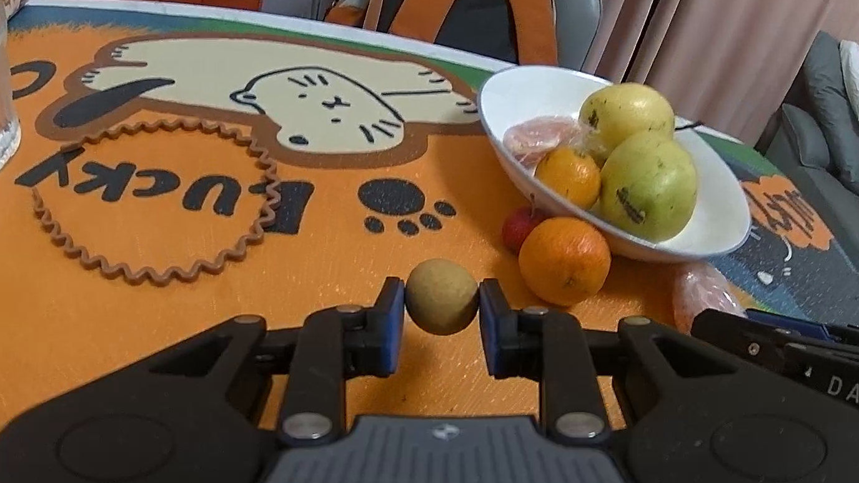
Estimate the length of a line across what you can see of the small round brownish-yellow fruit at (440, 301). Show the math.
True size ≈ 2.5 cm
Opposite edges: (440, 335), (442, 259)
Apparent size = √((442 - 440)² + (335 - 259)²) = 76 px
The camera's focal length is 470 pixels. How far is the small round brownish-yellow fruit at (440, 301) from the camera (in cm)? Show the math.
Depth = focal length × true size / apparent size = 470 × 2.5 / 76 = 15.5 cm
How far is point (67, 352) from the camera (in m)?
0.129
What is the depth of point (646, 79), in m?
1.561
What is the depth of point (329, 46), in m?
0.391
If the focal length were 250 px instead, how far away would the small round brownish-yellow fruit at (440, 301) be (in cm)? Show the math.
Depth = focal length × true size / apparent size = 250 × 2.5 / 76 = 8.2 cm
